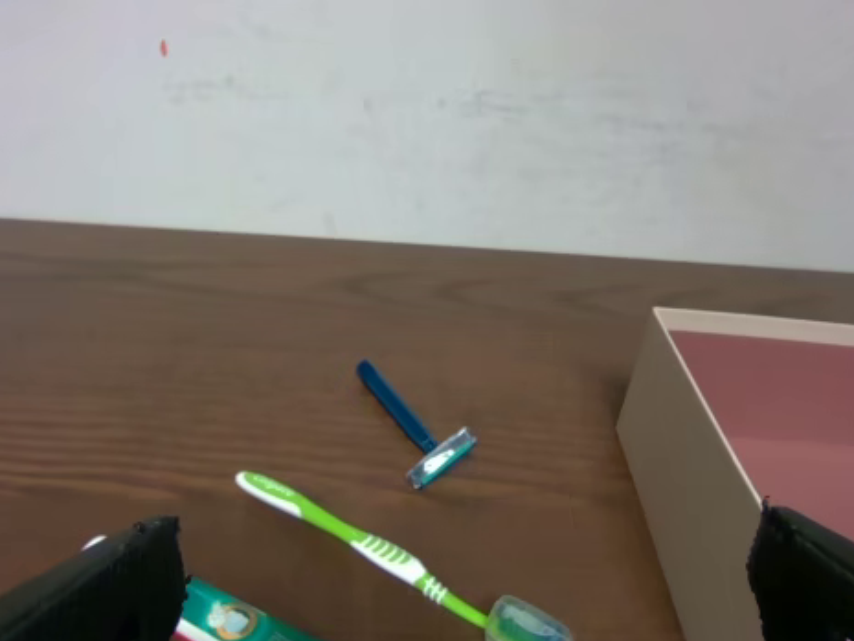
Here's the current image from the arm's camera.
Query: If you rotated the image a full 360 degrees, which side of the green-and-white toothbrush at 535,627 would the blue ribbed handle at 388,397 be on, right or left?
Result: left
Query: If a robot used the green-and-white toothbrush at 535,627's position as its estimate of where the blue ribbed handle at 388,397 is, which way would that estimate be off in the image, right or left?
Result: right
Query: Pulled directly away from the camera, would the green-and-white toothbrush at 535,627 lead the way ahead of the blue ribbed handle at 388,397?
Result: no
